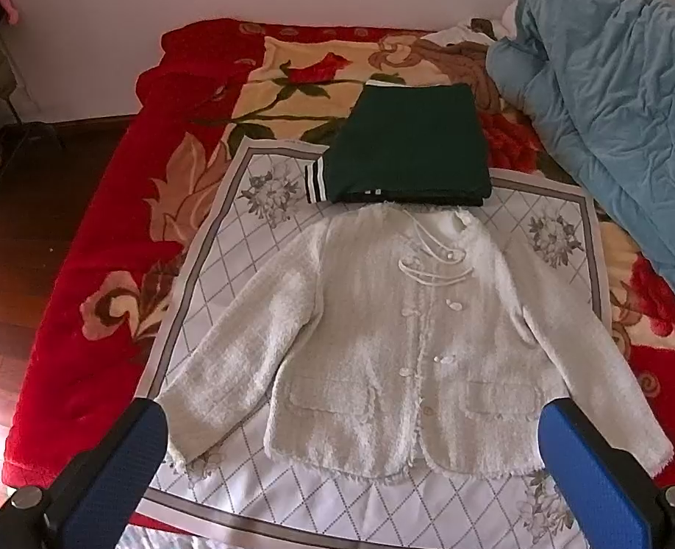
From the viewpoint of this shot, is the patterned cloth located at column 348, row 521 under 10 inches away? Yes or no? no
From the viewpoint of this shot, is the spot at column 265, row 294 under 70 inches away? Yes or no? yes
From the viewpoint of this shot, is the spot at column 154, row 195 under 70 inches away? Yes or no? yes
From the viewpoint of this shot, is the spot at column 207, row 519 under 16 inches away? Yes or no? no
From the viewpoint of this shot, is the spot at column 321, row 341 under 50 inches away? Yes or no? yes
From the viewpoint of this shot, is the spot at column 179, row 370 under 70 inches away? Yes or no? yes
